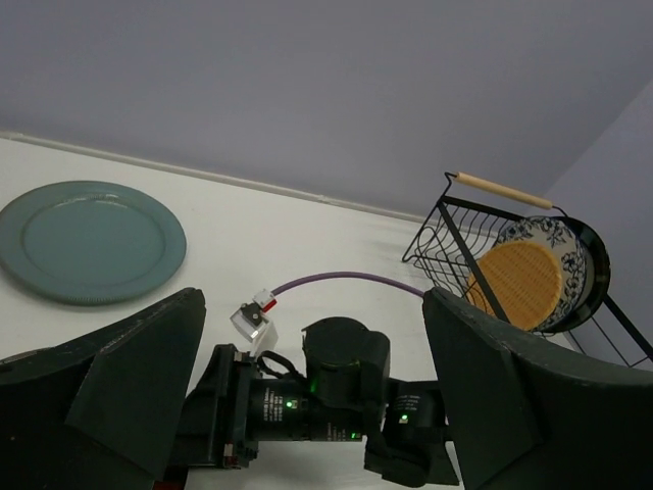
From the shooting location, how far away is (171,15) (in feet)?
1.863

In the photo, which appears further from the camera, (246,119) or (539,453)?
(246,119)

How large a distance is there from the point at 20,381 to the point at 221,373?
0.985 feet

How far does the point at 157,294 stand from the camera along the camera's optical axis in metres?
0.513

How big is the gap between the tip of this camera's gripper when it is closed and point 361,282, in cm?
54.4

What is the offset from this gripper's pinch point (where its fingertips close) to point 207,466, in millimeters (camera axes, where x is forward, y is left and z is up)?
(184, 97, -165)

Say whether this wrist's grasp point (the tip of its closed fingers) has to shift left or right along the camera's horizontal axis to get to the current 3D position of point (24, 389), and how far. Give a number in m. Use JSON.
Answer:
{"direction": "left", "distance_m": 0.044}

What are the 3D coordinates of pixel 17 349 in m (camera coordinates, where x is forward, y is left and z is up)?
(0.404, 0.319, -0.101)

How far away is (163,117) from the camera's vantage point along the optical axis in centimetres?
67.7

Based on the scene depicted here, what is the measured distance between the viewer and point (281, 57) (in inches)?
25.36

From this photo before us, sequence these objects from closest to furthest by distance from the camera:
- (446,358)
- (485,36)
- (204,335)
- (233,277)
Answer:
(446,358) < (204,335) < (233,277) < (485,36)

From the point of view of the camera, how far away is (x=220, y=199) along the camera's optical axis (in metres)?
0.699

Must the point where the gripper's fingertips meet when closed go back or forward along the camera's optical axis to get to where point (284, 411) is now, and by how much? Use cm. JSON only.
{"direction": "forward", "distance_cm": 19.5}

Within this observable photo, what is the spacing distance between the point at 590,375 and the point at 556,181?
108.1 centimetres

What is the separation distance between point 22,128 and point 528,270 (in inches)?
35.17

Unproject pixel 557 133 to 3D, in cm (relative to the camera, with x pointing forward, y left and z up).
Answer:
(87.9, -50.7, 26.2)

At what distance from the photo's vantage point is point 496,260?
780 mm

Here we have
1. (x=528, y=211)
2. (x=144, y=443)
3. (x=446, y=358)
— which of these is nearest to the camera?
(x=144, y=443)

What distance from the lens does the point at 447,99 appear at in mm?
763

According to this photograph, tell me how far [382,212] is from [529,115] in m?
0.366

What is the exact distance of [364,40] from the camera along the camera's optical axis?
65.1 centimetres

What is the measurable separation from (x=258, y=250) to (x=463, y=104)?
1.615ft

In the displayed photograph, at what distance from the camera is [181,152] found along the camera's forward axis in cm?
72.9

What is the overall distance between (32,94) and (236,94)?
30.6 cm

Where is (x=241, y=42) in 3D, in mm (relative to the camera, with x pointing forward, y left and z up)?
(614, 137, 324)

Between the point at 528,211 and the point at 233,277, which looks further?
the point at 528,211

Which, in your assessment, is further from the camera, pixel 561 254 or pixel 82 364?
pixel 561 254
